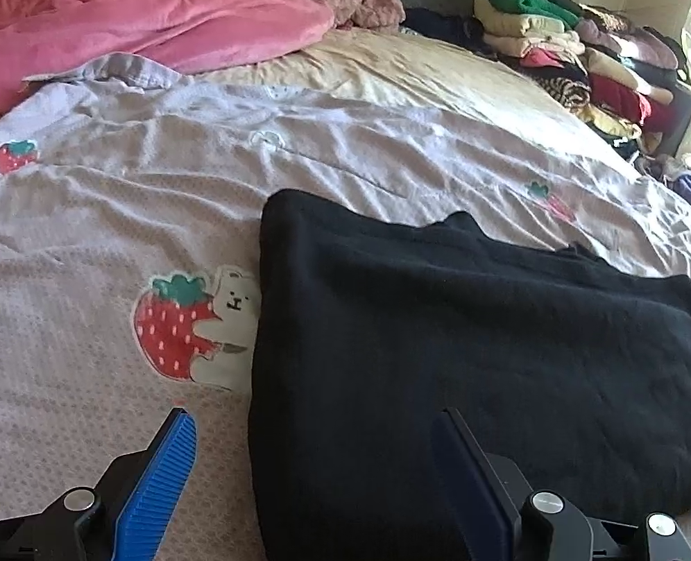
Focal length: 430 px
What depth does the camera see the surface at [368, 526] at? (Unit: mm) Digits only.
136
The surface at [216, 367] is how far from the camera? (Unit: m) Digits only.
0.200
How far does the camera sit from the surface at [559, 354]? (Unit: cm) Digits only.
22.9
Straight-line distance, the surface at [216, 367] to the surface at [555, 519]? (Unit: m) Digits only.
0.171
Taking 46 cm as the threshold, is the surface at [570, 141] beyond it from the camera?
yes
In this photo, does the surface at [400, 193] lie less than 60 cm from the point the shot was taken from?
yes
